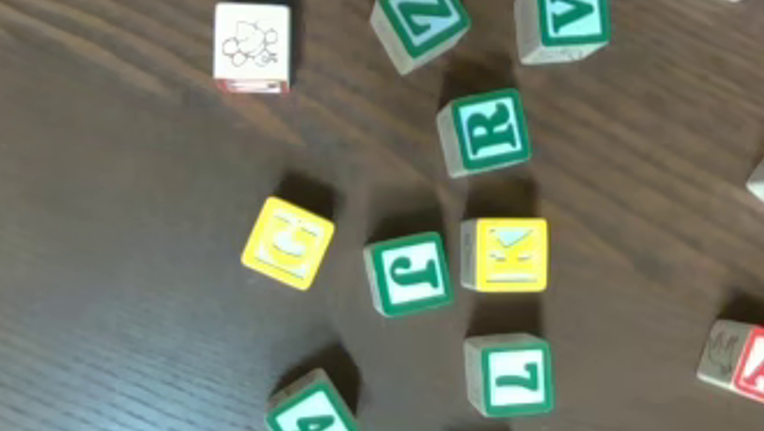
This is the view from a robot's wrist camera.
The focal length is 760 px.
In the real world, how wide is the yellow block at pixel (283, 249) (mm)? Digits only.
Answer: 30
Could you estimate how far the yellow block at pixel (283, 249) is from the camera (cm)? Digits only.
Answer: 30.8
